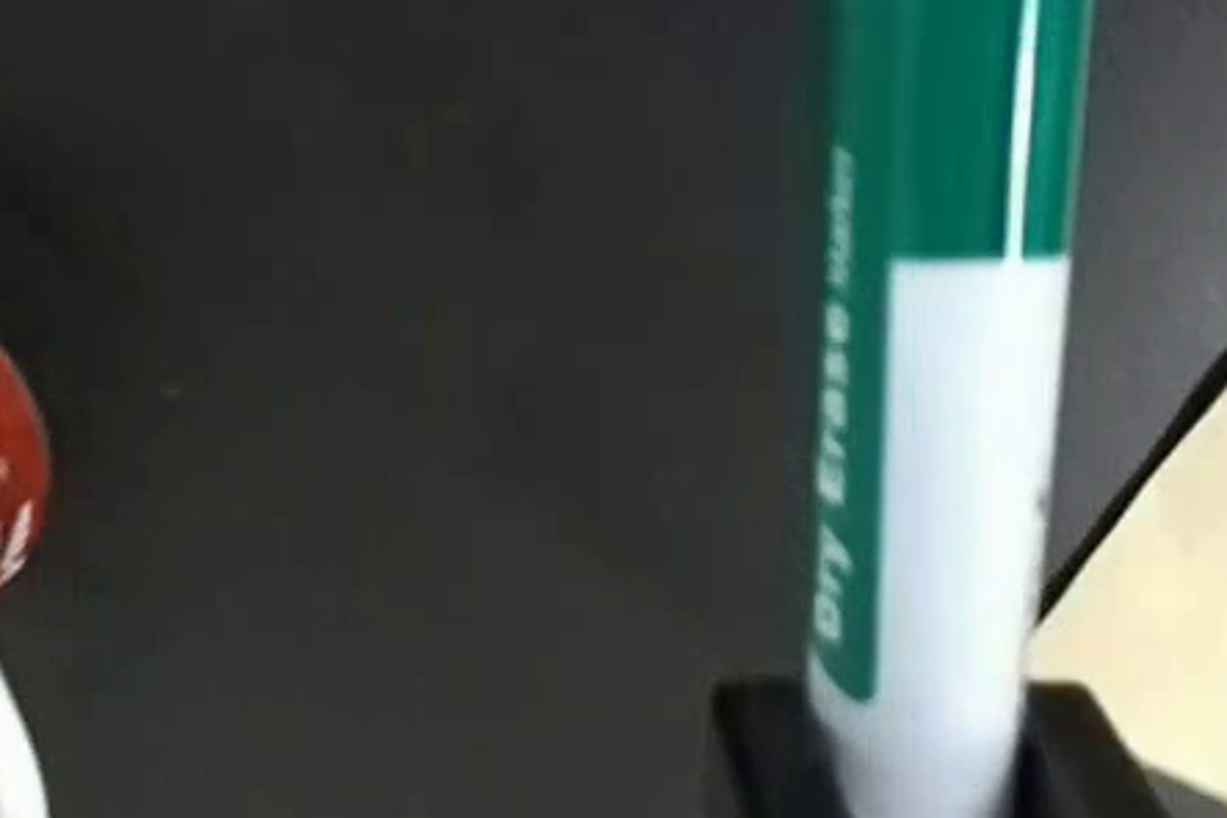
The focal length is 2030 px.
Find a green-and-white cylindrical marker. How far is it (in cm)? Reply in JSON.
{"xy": [954, 382], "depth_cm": 14.1}
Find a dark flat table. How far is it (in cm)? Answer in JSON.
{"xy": [404, 120], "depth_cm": 40.4}
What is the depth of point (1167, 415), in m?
0.43
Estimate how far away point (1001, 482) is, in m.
0.14
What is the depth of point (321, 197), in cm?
41.2
